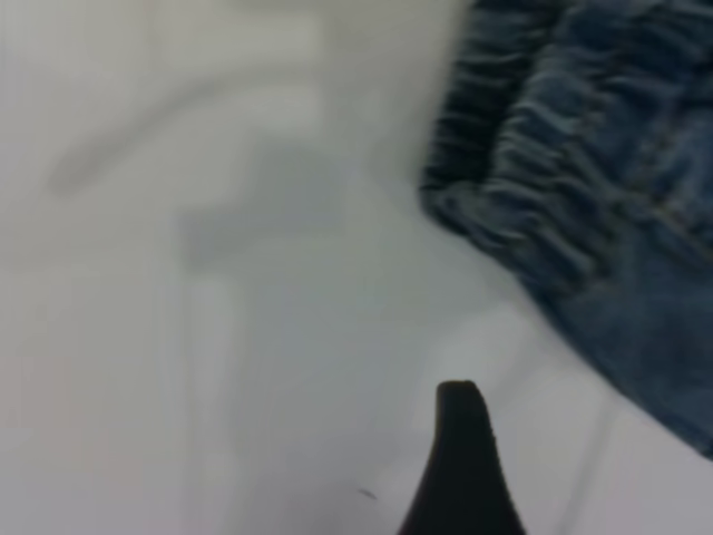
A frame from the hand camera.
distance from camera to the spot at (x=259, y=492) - 20.4 cm
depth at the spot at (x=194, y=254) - 18.6 cm
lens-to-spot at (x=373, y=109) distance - 17.9 cm
